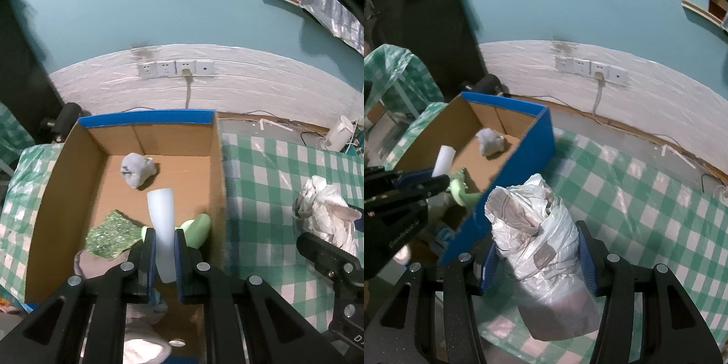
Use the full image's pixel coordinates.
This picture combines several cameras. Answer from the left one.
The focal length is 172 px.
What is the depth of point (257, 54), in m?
0.479
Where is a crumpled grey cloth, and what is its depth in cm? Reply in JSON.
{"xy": [137, 170], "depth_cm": 26.1}
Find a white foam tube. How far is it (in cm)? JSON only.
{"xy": [162, 221], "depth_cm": 12.2}
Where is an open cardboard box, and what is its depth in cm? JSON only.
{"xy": [52, 196], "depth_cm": 21.4}
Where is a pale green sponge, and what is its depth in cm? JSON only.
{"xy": [198, 229], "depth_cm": 20.7}
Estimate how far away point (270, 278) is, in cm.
20.0
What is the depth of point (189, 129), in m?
0.248
